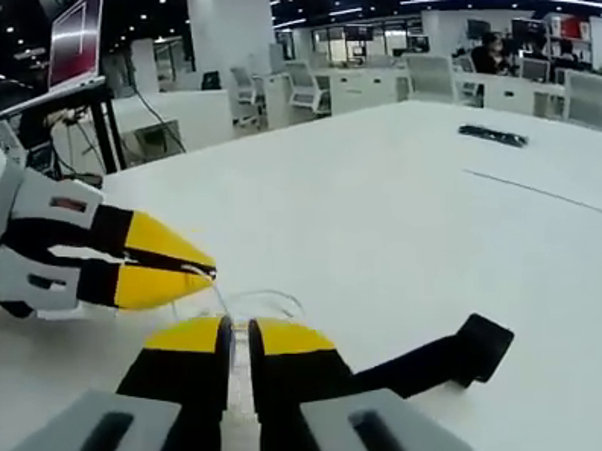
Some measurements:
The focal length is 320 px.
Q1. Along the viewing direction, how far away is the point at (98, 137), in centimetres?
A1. I'd estimate 79.6 centimetres.

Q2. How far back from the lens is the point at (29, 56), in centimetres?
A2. It's 365.3 centimetres away.

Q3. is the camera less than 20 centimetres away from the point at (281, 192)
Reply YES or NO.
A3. NO.

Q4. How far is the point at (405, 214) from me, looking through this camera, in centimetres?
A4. That's 31.4 centimetres.

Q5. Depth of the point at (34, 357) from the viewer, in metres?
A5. Looks like 0.147 metres.

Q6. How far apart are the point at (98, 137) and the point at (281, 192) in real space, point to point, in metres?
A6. They're about 0.742 metres apart.

